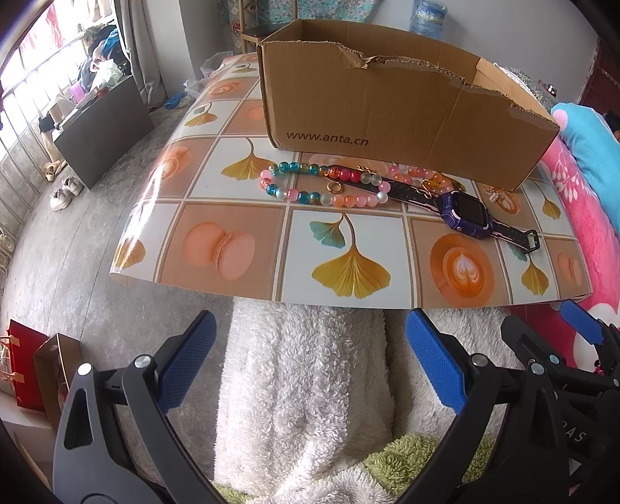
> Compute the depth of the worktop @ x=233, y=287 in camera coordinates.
15.8 cm
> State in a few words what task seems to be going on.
Possibly sorting or picking up accessories
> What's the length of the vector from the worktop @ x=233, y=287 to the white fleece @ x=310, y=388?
9.0 cm
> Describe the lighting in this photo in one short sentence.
Bright daylight comes in from the left, washing out the railing area and leaving a glare on the table's left edge.
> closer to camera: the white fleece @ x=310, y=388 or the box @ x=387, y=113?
the white fleece
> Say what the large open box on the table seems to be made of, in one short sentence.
It seems to be made of brown corrugated cardboard.
